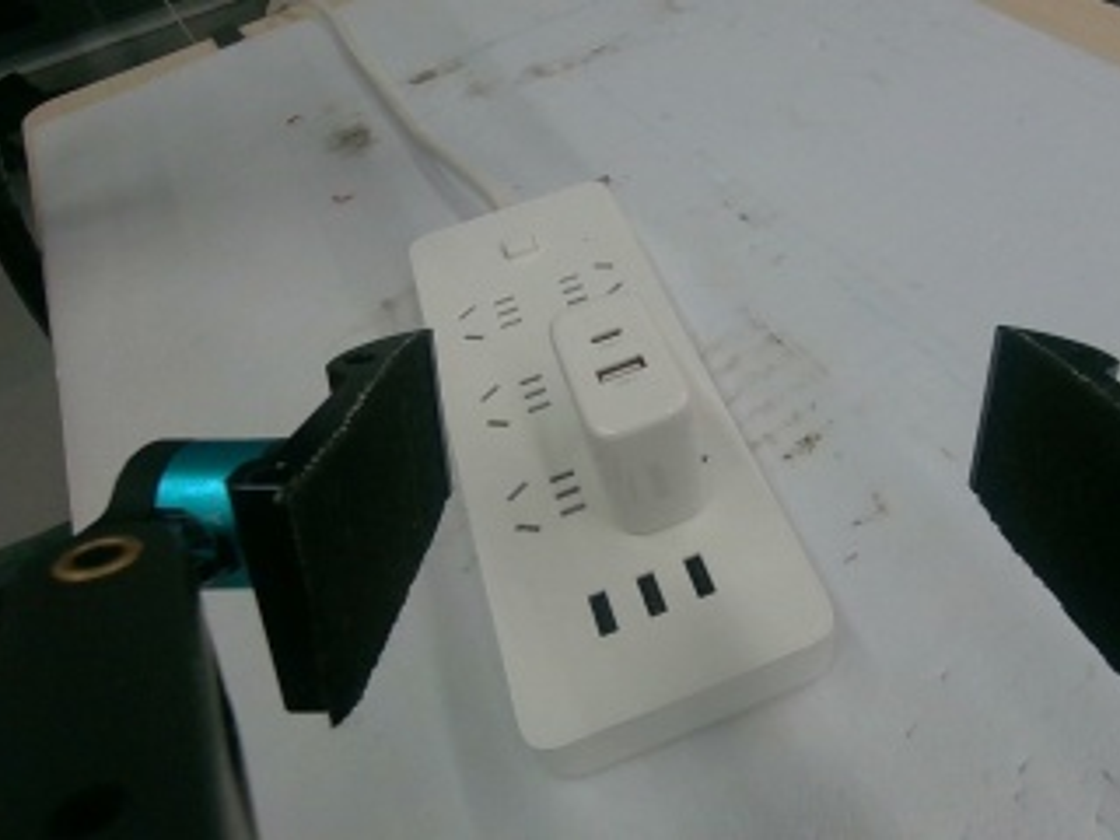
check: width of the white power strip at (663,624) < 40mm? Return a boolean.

false

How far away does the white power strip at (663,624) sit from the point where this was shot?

201mm

